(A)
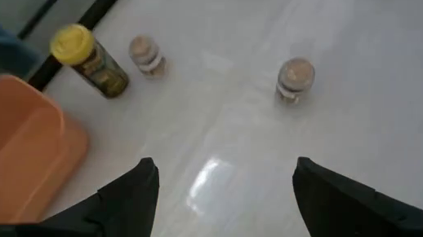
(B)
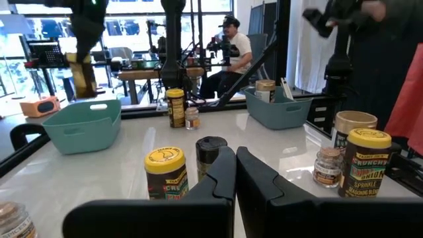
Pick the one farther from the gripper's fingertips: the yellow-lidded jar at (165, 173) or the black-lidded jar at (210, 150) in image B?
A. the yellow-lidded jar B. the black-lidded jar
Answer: B
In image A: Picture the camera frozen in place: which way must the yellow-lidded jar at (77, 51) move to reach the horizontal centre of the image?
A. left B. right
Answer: B
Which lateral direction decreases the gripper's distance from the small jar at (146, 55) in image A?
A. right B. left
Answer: B
